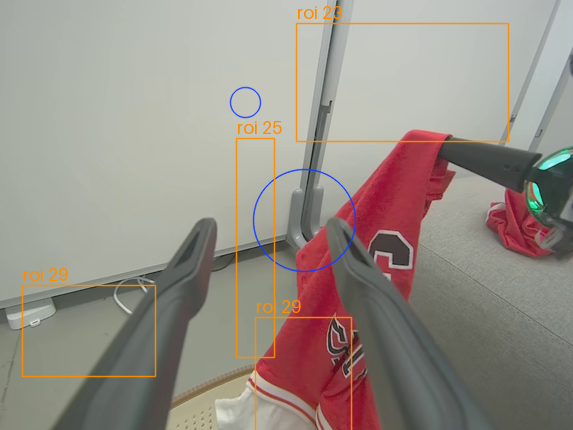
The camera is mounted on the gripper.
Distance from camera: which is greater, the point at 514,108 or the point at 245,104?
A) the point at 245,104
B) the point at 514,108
B) the point at 514,108
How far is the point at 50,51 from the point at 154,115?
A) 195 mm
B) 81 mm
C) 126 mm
A) 195 mm
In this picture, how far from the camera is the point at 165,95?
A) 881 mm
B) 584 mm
B) 584 mm
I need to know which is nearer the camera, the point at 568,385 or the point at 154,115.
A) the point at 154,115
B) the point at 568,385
B) the point at 568,385
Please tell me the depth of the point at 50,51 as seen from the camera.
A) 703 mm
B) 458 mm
B) 458 mm
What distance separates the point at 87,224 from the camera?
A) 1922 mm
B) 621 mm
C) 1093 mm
B) 621 mm
